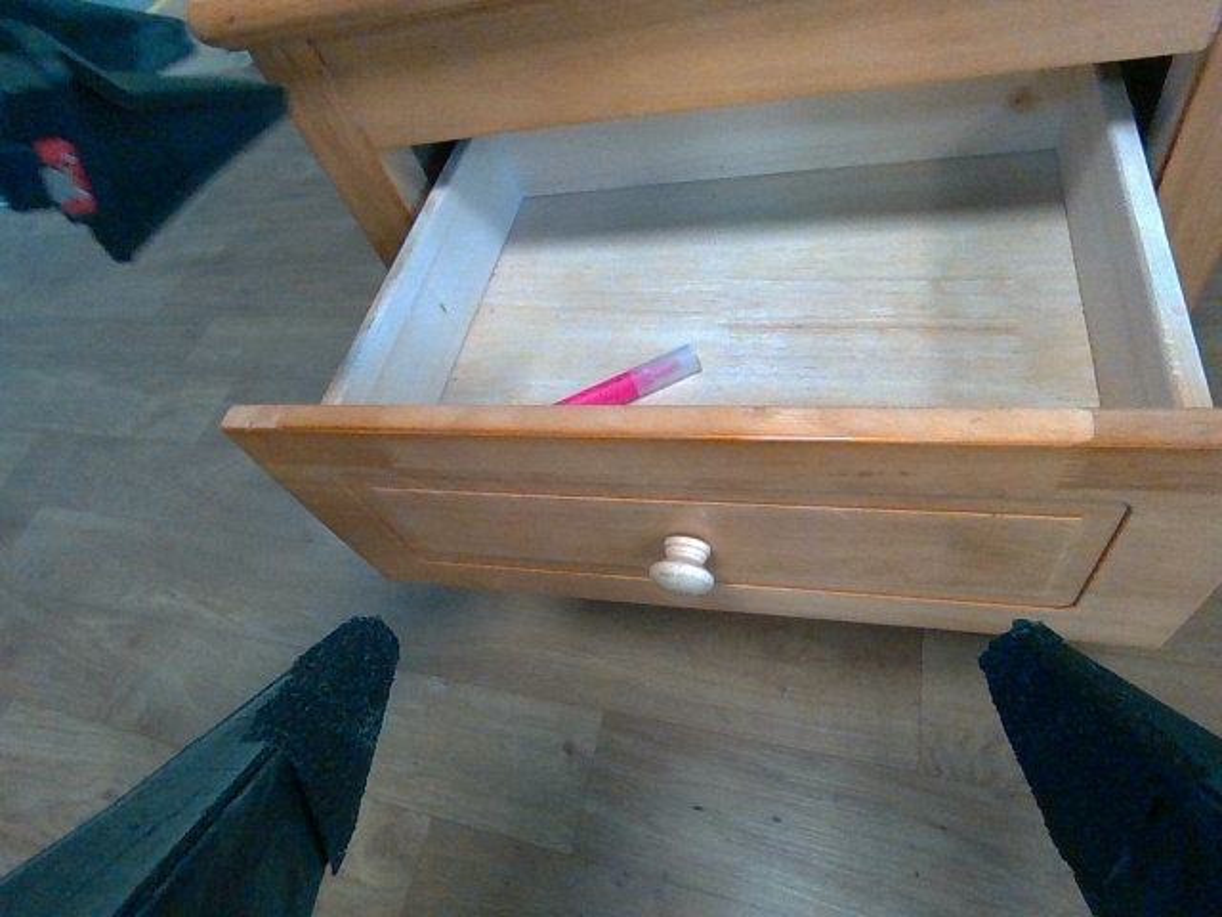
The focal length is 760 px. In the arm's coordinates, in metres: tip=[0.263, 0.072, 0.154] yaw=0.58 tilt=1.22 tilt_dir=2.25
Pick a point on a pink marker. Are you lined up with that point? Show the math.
Pink marker: pixel (631, 379)
Spot straight below the gripper: below the picture
Error right in the picture ~ -0.050 m
Error up in the picture ~ 0.242 m
Picture right, in the arm's axes = (cos(yaw), sin(yaw)) = (cos(0.58), sin(0.58)) = (0.836, 0.548)
Picture up, in the arm's axes = (-sin(yaw), cos(yaw)) = (-0.548, 0.836)
Move = error right * picture right + error up * picture up = -0.050 * (0.836, 0.548) + 0.242 * (-0.548, 0.836) = (-0.174, 0.175) m
New position = tip + move = (0.263, 0.072) + (-0.174, 0.175) = (0.089, 0.247) m
Distance to move = sqrt((-0.174)**2 + 0.175**2) = 0.247 m
Lined up (within 0.02 m)? 0.247 >= 0.02, so no
